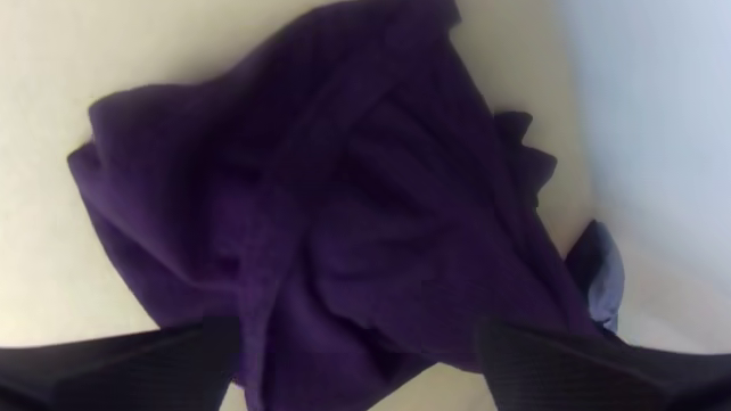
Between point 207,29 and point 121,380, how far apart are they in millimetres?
137

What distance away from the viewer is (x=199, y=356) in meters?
0.08

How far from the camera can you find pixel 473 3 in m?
0.24

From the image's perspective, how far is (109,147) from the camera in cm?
11.2

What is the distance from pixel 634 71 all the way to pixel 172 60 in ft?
1.89

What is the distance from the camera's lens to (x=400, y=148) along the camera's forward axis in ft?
0.66

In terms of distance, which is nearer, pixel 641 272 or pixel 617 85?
pixel 617 85

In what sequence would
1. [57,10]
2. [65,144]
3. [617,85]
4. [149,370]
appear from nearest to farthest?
1. [149,370]
2. [57,10]
3. [65,144]
4. [617,85]

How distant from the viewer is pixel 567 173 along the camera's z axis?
0.51 meters

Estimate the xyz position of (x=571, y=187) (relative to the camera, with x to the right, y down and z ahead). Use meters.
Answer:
(0.315, -0.032, 0.546)

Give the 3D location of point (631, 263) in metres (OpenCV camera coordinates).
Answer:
(0.906, 0.182, 1.106)

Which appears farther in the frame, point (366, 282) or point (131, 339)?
point (366, 282)

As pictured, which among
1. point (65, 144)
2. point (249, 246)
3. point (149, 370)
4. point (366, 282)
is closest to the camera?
point (149, 370)

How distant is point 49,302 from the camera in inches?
4.98

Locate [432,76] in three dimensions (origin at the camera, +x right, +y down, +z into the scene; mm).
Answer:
(36, -69, 201)

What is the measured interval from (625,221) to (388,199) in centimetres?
97.8

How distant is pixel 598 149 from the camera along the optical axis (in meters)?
0.70

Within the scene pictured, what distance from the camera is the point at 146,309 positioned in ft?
0.50

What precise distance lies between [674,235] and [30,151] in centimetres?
112.5

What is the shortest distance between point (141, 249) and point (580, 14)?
54.8 centimetres

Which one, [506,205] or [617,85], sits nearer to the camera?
[506,205]

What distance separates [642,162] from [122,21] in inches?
32.03

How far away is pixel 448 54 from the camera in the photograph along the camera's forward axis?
0.20 meters
